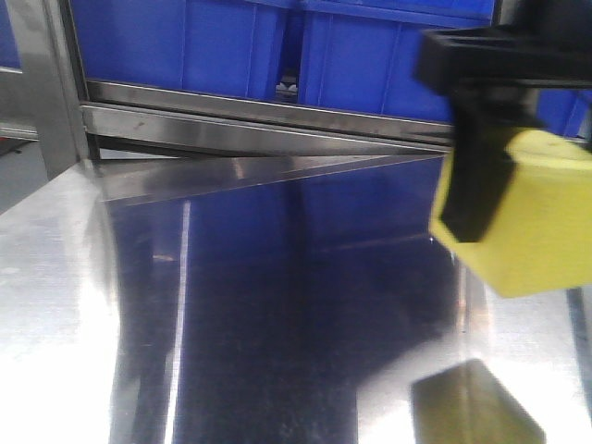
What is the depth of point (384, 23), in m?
0.658
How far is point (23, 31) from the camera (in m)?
0.591
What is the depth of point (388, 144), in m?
0.694
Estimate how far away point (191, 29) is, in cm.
67.2
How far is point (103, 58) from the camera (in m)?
0.696
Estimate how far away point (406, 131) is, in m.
0.687
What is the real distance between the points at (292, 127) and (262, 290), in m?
0.403
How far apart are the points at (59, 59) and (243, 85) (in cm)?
25.2
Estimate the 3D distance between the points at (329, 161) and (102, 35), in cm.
39.0
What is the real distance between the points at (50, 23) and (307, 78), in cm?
35.8
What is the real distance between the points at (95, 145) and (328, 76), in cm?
37.0
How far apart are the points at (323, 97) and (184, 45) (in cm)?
22.3
